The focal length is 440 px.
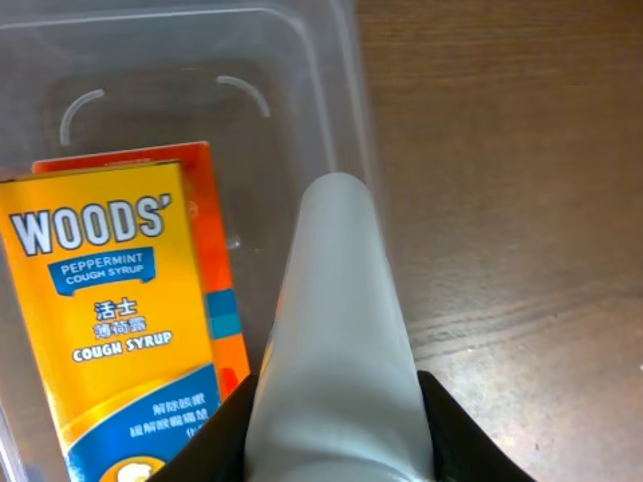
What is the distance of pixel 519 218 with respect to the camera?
285mm

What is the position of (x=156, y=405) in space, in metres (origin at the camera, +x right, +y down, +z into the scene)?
(-0.058, 0.058, 0.156)

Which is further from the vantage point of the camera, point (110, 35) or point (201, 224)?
point (110, 35)

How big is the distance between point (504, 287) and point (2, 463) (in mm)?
305

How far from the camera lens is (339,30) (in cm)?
23.8

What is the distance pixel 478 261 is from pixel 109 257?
221mm

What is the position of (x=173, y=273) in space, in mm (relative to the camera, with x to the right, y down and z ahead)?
(-50, 11, 150)

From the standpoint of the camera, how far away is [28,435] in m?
0.23

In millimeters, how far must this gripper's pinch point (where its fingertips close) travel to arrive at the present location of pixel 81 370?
100

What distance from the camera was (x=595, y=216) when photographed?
0.987 feet

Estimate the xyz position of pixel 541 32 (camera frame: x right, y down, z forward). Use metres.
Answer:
(0.141, -0.133, 0.269)

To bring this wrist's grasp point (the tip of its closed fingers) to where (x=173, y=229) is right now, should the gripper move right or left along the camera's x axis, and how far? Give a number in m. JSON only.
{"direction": "left", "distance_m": 0.053}

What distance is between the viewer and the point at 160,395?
0.512 ft

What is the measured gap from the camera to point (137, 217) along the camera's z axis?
14.4 cm

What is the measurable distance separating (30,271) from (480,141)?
0.792 ft

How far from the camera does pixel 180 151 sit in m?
0.18

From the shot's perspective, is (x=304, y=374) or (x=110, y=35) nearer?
(x=304, y=374)

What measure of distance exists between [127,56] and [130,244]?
0.388 feet

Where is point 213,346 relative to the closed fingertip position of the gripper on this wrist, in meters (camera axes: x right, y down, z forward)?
(-0.043, 0.004, 0.065)

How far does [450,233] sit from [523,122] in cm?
8.7

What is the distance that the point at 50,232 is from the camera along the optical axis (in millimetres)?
137

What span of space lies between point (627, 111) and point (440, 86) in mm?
150

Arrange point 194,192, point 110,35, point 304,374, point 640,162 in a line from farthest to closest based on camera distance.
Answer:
point 640,162 > point 110,35 > point 194,192 > point 304,374

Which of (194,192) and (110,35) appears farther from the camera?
(110,35)

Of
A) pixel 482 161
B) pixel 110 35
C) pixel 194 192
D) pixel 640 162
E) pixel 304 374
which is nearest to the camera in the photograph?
pixel 304 374

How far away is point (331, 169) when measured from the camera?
24.7 cm

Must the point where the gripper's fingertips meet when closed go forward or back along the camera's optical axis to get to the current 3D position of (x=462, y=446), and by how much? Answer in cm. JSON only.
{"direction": "back", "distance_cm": 3.1}
